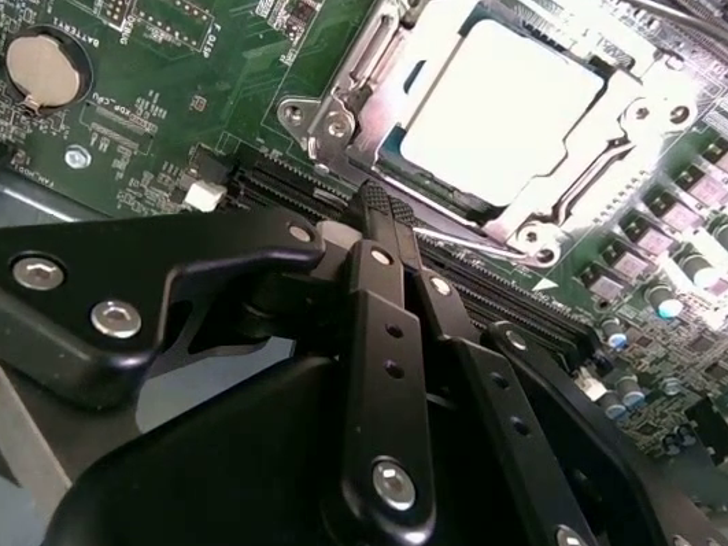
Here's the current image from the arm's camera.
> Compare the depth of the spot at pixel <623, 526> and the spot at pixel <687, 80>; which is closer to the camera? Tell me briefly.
Going with the spot at pixel <623, 526>.
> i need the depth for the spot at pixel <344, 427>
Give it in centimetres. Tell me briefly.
The depth is 6.9 cm.
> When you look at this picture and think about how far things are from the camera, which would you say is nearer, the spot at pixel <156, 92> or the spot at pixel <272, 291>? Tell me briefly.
The closer one is the spot at pixel <272, 291>.
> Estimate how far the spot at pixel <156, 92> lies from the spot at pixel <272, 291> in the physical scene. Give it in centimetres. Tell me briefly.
8.4 cm
